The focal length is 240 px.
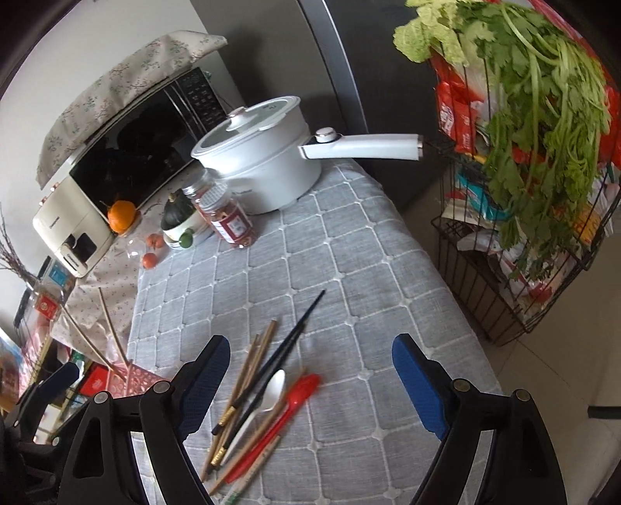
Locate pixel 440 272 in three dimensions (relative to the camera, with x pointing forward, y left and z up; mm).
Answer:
(526, -314, 4)

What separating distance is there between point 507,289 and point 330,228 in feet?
1.07

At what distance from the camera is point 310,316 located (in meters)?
0.31

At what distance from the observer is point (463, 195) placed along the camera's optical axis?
382mm

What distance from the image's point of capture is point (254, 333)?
0.32 metres

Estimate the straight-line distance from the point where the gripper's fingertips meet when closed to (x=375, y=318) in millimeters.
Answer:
167

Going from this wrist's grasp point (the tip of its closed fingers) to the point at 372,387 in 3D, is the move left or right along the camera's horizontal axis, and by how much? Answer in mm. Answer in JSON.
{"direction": "right", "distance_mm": 64}

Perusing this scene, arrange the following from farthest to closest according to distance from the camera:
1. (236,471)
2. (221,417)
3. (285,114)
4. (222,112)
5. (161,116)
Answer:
(222,112), (161,116), (285,114), (221,417), (236,471)

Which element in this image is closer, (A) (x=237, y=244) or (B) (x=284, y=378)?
(B) (x=284, y=378)

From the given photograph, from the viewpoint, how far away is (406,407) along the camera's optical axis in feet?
0.67

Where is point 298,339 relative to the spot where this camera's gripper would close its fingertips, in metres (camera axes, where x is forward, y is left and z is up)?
(0.168, 0.019, -0.048)

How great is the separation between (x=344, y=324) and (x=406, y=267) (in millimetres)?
111

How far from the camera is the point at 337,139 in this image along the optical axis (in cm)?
35.0

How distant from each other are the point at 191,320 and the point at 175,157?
0.45m

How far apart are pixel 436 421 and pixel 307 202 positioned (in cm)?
43.2

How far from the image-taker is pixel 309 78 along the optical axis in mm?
451

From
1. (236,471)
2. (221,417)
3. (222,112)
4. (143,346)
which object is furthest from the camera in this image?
(222,112)

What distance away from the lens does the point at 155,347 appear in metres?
0.37

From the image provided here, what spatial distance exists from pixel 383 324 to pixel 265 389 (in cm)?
16.4

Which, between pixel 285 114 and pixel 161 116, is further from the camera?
pixel 161 116

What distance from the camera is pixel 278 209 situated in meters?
0.46

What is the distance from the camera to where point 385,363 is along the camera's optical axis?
24.2 cm

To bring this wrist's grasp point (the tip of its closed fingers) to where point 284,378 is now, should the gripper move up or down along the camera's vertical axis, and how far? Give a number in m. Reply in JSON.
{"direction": "down", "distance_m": 0.088}

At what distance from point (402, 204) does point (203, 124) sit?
65.0cm

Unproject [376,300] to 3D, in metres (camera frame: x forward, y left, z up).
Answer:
(0.290, -0.080, -0.034)

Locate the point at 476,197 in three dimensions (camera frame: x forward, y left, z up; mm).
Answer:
(278, -241, 112)

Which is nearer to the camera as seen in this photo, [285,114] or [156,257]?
[285,114]
